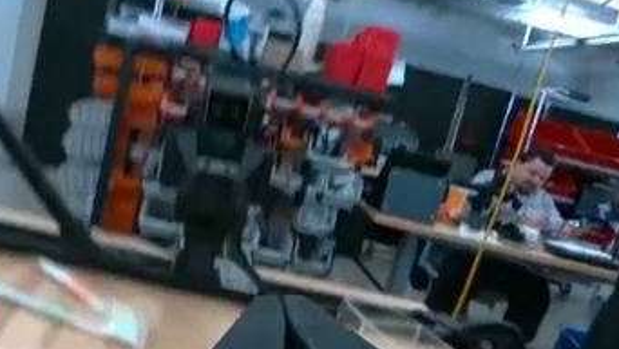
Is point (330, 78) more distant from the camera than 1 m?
yes
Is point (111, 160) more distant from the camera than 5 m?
no
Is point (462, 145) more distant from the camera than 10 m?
no
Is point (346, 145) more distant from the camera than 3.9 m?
no
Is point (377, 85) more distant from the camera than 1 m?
yes
